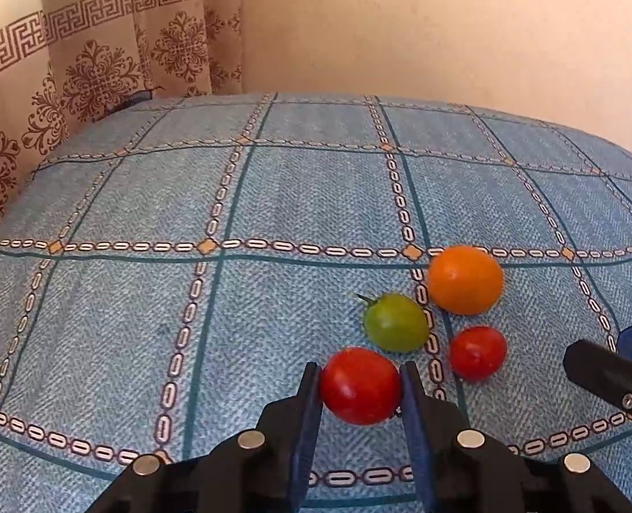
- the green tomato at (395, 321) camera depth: 6 inches
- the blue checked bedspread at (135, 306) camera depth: 7 inches
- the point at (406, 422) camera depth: 4 inches
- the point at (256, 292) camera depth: 7 inches
